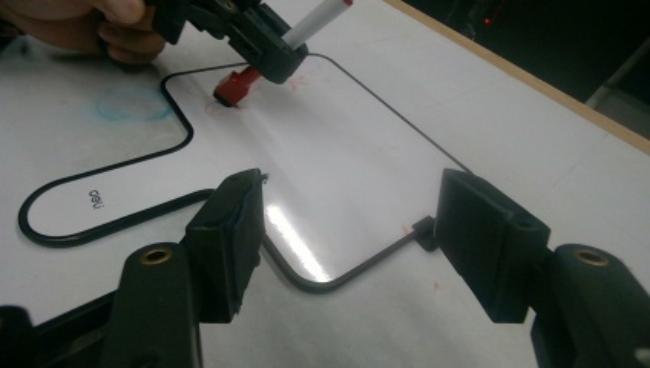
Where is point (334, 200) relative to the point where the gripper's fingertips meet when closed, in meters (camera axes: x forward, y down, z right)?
(0.087, 0.003, -0.003)

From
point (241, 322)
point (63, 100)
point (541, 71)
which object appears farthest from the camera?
point (541, 71)

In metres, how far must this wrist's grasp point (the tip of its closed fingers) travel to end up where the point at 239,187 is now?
0.04

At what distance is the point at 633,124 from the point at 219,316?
1695 millimetres

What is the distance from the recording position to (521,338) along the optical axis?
6.56 inches

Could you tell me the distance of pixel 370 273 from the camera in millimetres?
174

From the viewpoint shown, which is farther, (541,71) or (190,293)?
(541,71)

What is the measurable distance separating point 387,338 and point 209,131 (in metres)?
0.16

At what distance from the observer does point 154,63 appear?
26.7 cm

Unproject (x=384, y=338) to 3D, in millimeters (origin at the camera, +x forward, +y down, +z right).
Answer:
(153, 71, 27)

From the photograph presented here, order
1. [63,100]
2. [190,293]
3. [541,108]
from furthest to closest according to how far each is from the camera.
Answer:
1. [541,108]
2. [63,100]
3. [190,293]

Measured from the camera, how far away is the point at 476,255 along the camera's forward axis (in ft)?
0.27

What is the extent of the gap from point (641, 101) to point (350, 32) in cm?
140.2

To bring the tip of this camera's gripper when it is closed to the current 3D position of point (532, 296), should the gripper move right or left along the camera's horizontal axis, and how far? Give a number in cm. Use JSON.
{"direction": "right", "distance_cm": 3.7}

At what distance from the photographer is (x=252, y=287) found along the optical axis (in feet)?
0.51

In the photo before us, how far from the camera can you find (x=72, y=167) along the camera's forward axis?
0.600 ft

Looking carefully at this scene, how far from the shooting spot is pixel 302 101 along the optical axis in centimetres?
26.4

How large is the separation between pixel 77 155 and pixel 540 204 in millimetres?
306

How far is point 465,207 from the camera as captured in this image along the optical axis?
0.09 meters

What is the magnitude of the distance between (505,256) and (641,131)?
1656 mm

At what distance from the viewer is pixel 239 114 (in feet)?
0.78

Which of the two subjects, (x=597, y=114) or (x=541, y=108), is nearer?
(x=541, y=108)

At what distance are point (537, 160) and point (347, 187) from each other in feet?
0.61

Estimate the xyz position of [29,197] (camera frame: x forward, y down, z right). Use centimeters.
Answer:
(16.2, 0.7, -14.5)

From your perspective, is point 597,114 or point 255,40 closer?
point 255,40

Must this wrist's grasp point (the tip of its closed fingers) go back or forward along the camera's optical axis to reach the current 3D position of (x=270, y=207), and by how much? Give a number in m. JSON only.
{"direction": "forward", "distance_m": 0.074}

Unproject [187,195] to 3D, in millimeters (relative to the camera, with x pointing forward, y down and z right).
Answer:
(179, 6, -74)
